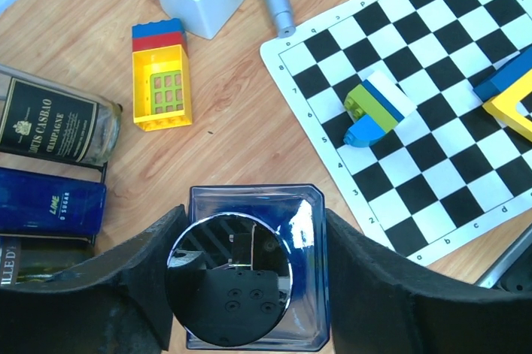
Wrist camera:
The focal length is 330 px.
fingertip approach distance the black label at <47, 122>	6.5 in
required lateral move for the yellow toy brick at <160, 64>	Left
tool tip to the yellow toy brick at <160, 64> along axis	12.0 in
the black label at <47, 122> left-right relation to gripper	Left
